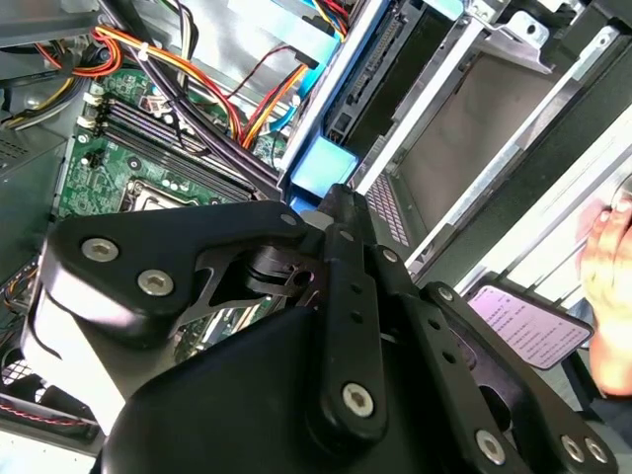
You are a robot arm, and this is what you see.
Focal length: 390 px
If I'm looking through this camera, how far away is the surface at <21, 65> in millimetres?
It's 301 mm away.
If I'm looking through this camera, how far away is the surface at <452, 179> in millimetres?
It's 243 mm away.
If I'm looking through this camera, how far away is the surface at <603, 232> in millimetres?
It's 360 mm away.
If I'm looking through this camera, how far away is the surface at <406, 65> in millimetres?
It's 163 mm away.
If I'm looking through this camera, how far away is the surface at <21, 124> in millimetres?
It's 302 mm away.
